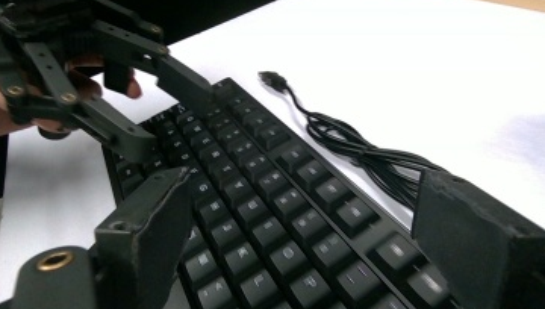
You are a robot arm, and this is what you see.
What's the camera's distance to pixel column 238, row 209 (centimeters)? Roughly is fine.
Depth: 19 cm.
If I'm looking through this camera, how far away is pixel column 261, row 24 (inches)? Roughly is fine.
Somewhere near 17 in.
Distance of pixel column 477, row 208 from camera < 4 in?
Yes
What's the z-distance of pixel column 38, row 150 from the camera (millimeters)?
Pixel column 38, row 150 sits about 319 mm away.
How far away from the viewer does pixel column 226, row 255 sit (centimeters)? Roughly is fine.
Looks like 17 cm.
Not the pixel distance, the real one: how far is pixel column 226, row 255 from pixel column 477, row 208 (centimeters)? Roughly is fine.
12 cm or so.
